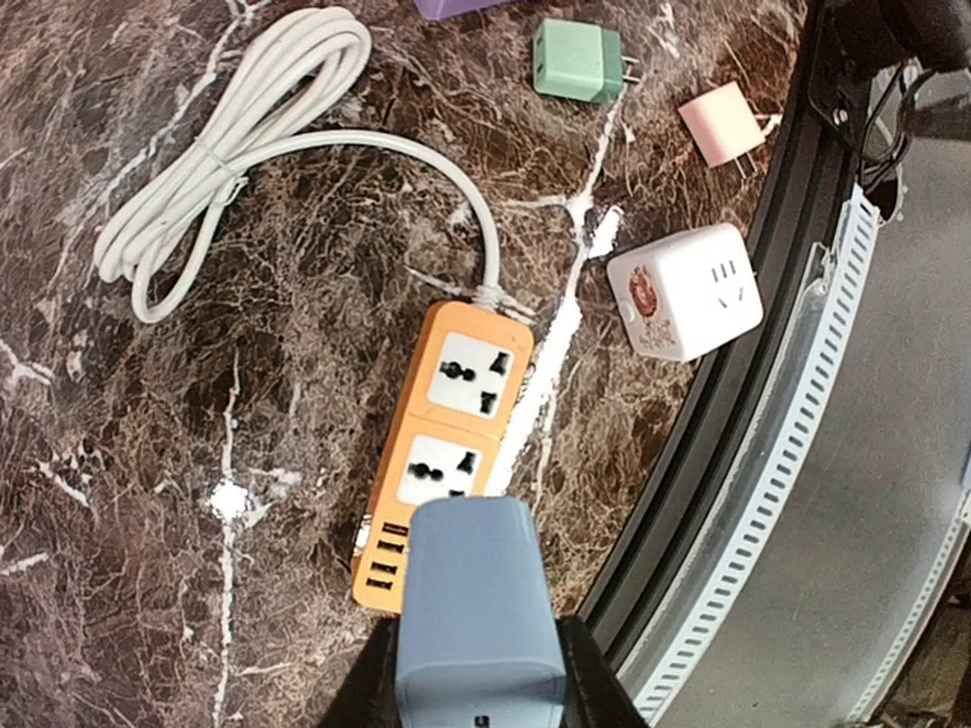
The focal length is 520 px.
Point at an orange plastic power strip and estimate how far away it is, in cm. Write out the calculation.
Pixel: (474, 352)
Endpoints: (386, 445), (487, 478)
Size in pixels = √((487 − 386)² + (478 − 445)²) = 106 px
Actual size ≈ 5.1 cm
Depth = focal length × actual size / size in pixels = 520 × 5.1 / 106 = 25.0 cm
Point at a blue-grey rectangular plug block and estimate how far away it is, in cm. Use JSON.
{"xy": [480, 655], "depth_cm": 7.3}
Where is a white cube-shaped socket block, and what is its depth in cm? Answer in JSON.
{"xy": [686, 291], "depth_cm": 22.9}
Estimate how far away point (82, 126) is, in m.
0.210
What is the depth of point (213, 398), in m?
0.244
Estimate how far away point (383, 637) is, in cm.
8.1
